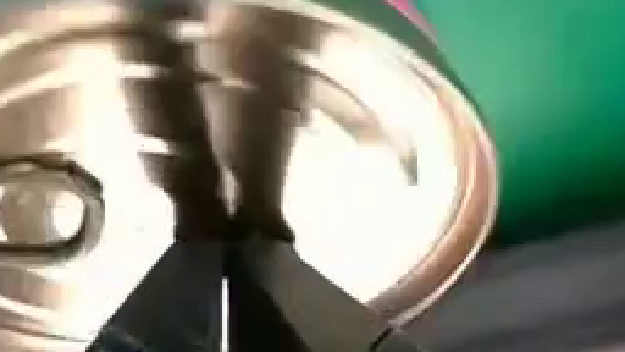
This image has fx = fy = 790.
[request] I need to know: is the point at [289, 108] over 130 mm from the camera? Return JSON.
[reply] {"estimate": false}
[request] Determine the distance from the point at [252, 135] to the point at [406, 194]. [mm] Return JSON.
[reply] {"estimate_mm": 23}
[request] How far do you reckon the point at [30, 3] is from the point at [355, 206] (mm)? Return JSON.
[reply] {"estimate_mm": 49}
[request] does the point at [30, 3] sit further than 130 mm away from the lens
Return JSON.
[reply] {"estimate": false}
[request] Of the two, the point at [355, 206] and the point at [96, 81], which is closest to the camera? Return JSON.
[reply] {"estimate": "point at [96, 81]"}
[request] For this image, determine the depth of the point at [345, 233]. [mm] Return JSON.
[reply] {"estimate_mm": 107}
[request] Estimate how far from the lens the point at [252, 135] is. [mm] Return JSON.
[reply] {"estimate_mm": 92}
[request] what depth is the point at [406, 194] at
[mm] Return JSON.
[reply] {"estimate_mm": 104}
